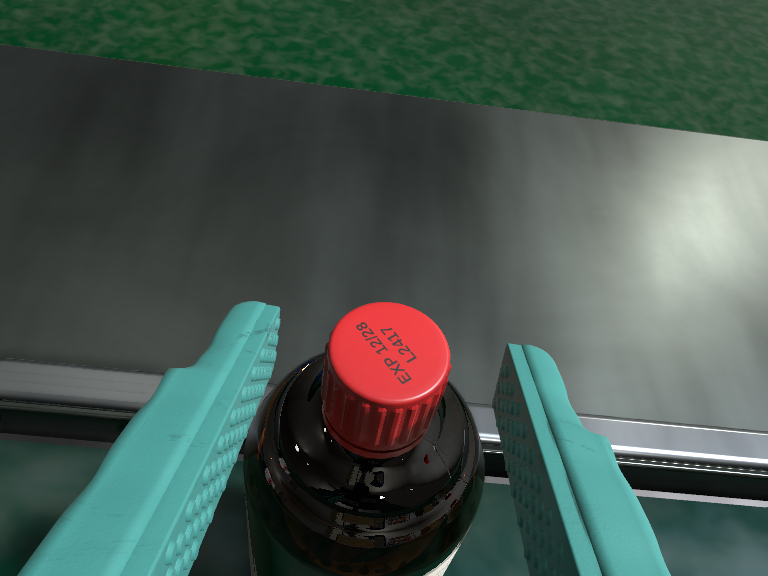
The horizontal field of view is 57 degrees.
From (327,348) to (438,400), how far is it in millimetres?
29

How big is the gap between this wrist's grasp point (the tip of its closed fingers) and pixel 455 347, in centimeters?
21.3

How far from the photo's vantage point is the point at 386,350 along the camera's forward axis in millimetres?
165

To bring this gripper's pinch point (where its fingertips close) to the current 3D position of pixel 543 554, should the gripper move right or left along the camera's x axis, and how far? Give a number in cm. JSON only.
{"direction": "right", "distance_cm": 2.4}

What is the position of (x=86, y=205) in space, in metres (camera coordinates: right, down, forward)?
(-0.174, -0.048, 0.410)

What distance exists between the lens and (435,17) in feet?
6.728

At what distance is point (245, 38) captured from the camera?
1.864 meters

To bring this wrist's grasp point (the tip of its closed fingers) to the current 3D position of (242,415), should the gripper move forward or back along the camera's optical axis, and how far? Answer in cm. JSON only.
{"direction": "back", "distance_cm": 3.8}

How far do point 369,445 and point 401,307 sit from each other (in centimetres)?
3.5

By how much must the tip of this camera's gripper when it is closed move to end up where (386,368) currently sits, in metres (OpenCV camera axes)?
(0.000, 0.002, -0.005)

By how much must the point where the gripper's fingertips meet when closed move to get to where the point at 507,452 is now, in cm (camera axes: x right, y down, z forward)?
(2.5, 1.8, -2.1)

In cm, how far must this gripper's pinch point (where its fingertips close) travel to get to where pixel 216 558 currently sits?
18.2

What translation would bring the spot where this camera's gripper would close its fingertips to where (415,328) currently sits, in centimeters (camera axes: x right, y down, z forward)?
(0.7, -0.6, 0.3)

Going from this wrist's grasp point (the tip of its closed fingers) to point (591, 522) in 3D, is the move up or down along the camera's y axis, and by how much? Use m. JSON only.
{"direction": "down", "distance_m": 0.018}

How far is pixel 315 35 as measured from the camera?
1914 millimetres

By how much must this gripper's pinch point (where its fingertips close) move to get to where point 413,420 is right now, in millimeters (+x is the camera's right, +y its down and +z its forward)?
(6, 15, -3)

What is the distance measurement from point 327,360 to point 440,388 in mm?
27

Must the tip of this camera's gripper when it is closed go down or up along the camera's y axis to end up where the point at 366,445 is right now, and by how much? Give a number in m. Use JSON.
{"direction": "down", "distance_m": 0.023}

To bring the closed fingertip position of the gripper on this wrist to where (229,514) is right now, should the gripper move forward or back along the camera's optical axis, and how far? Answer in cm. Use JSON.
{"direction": "forward", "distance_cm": 14.6}

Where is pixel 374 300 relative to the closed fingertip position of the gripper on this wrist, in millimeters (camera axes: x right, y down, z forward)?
(-6, -9, 223)
